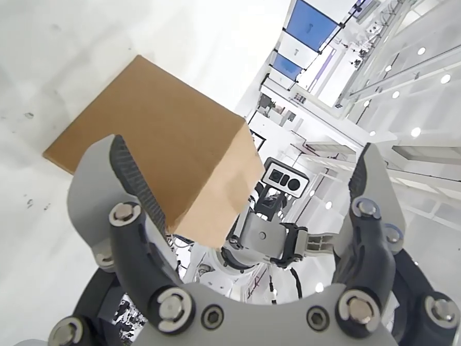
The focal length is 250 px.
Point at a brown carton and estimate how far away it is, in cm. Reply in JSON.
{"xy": [195, 154], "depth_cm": 14.7}
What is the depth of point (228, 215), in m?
0.19
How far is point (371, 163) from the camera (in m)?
0.11
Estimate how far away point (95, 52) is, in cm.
12.2
